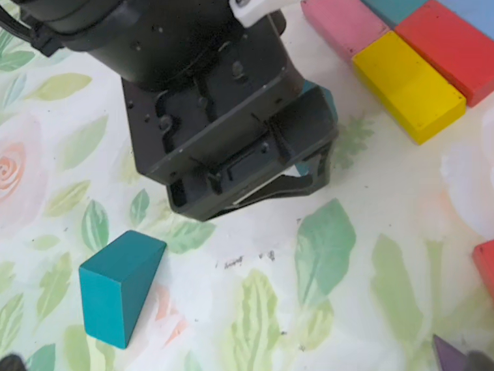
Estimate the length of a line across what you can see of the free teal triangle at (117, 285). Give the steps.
Physical span ≈ 3.8 cm
Edge pixels: (79, 271), (146, 296)
Apparent span = √((146 − 79)² + (296 − 271)²) = 72 px
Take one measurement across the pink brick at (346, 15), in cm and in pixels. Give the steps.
Physical span ≈ 3.2 cm
Edge pixels: (322, 37), (361, 2)
Apparent span = √((361 − 322)² + (37 − 2)²) = 52 px
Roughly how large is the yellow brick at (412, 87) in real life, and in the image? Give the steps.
Physical span ≈ 5.9 cm
Edge pixels: (373, 43), (446, 127)
Apparent span = √((446 − 373)² + (127 − 43)²) = 111 px
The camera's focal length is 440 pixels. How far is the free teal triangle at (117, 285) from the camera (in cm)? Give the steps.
Depth = focal length × physical span ÷ apparent span = 440 × 3.8 ÷ 72 = 23.2 cm
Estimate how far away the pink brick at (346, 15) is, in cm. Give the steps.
Depth = focal length × physical span ÷ apparent span = 440 × 3.2 ÷ 52 = 27.1 cm
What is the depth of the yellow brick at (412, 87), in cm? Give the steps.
Depth = focal length × physical span ÷ apparent span = 440 × 5.9 ÷ 111 = 23.4 cm
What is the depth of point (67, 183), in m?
0.307
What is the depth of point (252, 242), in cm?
24.1
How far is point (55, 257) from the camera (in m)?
0.281
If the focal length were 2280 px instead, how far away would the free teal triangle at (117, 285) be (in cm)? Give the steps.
Depth = focal length × physical span ÷ apparent span = 2280 × 3.8 ÷ 72 = 120.3 cm
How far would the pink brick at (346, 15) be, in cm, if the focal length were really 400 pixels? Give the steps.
Depth = focal length × physical span ÷ apparent span = 400 × 3.2 ÷ 52 = 24.6 cm
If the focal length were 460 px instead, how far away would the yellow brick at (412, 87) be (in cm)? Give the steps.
Depth = focal length × physical span ÷ apparent span = 460 × 5.9 ÷ 111 = 24.5 cm
